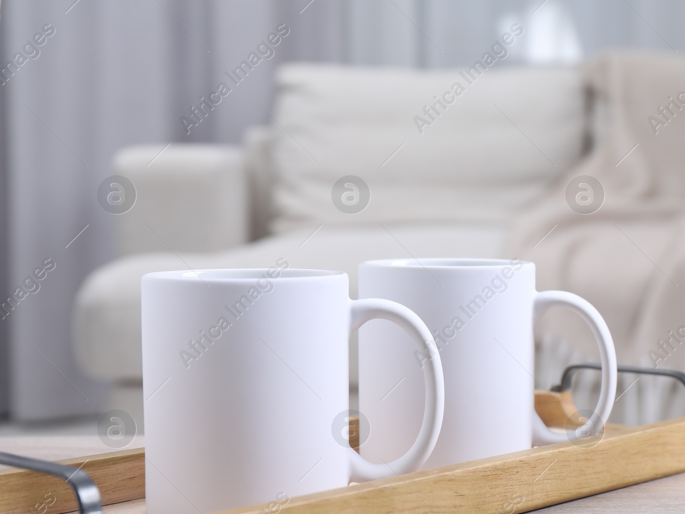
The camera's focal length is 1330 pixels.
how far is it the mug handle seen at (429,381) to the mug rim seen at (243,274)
9.2 centimeters
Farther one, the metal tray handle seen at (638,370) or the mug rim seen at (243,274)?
The metal tray handle is more distant.
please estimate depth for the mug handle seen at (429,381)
54.1 centimeters, roughly.
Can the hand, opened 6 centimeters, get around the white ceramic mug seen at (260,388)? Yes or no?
No.
